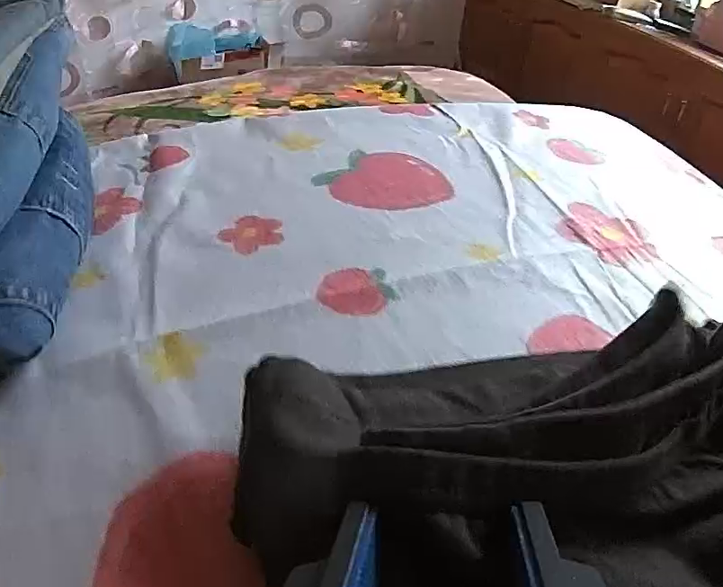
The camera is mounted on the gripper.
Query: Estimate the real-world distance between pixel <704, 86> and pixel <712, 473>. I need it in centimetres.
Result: Around 143.0 centimetres.
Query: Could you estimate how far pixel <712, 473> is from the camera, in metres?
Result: Roughly 0.140 metres.
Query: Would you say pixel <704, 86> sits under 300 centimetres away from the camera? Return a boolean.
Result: True
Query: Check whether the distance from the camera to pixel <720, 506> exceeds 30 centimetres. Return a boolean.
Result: False
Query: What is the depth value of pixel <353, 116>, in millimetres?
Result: The depth is 406 millimetres.
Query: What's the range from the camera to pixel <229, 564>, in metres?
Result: About 0.145 metres.
